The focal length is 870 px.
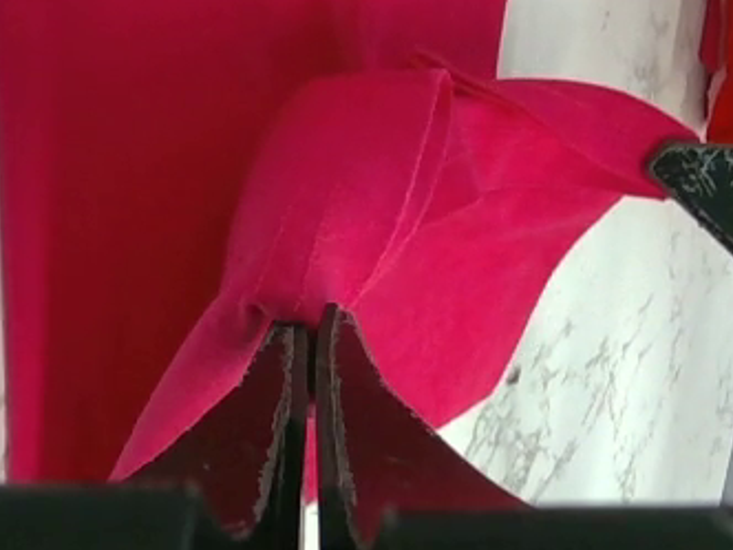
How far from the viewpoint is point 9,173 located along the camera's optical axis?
21.5 centimetres

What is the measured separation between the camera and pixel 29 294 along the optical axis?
228 mm

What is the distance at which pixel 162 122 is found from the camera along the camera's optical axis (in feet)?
0.786

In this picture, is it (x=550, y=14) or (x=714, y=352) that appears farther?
(x=714, y=352)

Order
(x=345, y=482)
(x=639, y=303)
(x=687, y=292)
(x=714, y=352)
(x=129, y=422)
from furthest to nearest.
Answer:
(x=714, y=352) → (x=687, y=292) → (x=639, y=303) → (x=129, y=422) → (x=345, y=482)

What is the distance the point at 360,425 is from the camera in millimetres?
93

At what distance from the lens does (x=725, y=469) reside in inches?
29.27

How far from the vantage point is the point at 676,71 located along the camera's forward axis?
484 millimetres

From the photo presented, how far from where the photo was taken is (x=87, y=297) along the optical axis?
240mm

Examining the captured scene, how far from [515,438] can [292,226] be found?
318 mm

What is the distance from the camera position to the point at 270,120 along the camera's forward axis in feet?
0.877

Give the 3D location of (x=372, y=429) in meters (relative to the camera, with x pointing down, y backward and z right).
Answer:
(0.016, -0.091, 0.000)

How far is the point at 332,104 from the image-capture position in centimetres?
21.6

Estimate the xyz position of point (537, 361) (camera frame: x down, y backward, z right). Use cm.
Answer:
(4.4, -45.3, 8.7)

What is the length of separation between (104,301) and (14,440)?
0.149 ft

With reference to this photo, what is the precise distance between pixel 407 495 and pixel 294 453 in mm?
18

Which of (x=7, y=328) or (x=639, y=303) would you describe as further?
(x=639, y=303)

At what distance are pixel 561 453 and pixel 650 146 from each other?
264 mm

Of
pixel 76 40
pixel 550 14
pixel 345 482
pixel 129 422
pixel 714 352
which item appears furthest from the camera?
pixel 714 352

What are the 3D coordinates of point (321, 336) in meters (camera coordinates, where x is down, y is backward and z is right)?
(0.009, -0.125, -0.007)

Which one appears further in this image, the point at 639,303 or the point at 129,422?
the point at 639,303

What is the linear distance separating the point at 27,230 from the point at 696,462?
59.4cm

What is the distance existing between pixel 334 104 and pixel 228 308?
79 mm
